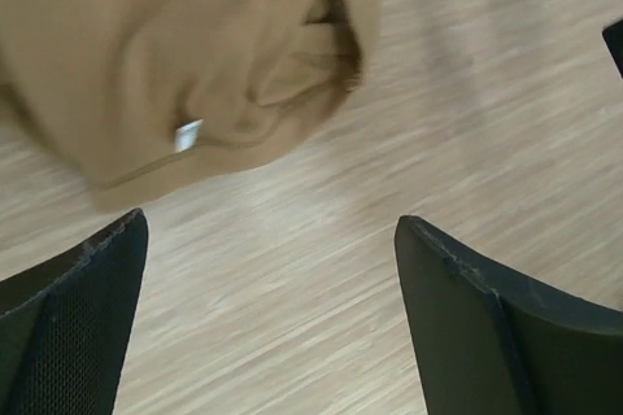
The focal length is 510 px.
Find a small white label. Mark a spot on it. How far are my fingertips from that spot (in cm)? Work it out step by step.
Where the fingertips would meet: at (275, 221), depth ~ 14.9 cm
Small white label: at (186, 135), depth ~ 23.4 cm
Ahead = object depth - fingertip depth = 23.4 - 14.9 = 8.5 cm
Right of the fingertips ~ -4.3 cm
Down from the fingertips ~ -2.9 cm
Total distance = sqrt(ahead**2 + right**2 + down**2) = sqrt(8.5**2 + (-4.3)**2 + (-2.9)**2) = 10.0 cm
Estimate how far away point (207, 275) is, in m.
0.27
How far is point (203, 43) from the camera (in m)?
0.21
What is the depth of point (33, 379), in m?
0.08
